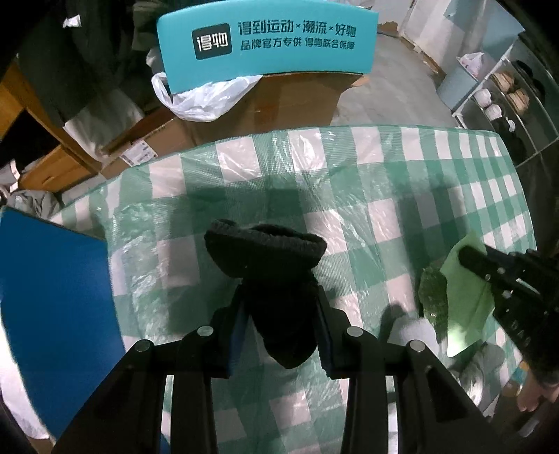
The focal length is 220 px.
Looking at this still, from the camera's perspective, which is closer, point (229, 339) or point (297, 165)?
point (229, 339)

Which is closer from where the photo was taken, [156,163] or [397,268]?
[156,163]

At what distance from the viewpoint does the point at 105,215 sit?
14.2 cm

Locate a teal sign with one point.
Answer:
[269,38]

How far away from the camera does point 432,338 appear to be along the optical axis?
0.114 meters

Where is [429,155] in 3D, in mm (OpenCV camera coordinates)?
(164, -87, 178)

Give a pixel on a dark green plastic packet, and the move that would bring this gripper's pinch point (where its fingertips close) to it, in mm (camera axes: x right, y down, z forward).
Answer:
(433,293), offset (143, 19, 23)

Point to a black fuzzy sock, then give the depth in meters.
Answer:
(269,251), 0.085 meters

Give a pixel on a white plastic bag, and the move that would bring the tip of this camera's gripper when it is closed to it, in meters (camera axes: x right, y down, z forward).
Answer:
(206, 97), offset (-0.104, -0.234, 0.121)

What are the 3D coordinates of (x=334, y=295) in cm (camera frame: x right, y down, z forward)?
(4.3, 4.6, 15.6)

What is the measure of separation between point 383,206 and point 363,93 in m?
0.770

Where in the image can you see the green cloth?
[464,300]

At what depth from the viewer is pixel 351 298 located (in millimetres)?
157

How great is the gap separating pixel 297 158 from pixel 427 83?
1281mm

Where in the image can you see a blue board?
(52, 297)

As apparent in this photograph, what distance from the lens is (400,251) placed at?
16.8cm

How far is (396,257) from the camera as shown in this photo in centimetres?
16.7

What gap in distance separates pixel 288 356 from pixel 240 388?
65 millimetres

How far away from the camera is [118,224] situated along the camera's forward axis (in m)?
0.137

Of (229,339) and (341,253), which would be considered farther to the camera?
(341,253)

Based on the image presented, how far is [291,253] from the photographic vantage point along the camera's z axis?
8.4 cm

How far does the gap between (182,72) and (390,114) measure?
75.3cm

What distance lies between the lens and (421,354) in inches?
2.18
